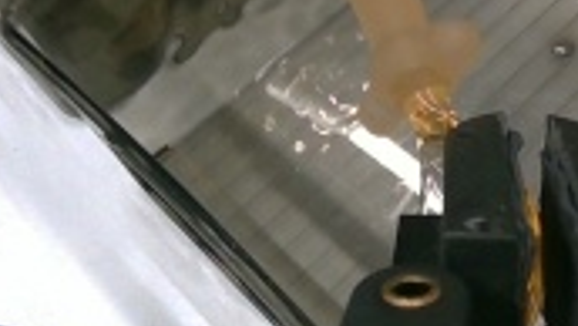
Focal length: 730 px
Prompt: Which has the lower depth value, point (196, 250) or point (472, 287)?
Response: Point (472, 287).

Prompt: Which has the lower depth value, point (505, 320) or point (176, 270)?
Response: Point (505, 320).

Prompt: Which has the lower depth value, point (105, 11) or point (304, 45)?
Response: Point (105, 11).

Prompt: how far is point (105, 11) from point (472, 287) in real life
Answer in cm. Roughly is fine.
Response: ~16 cm.

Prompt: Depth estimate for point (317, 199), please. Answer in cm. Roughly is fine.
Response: ~23 cm.

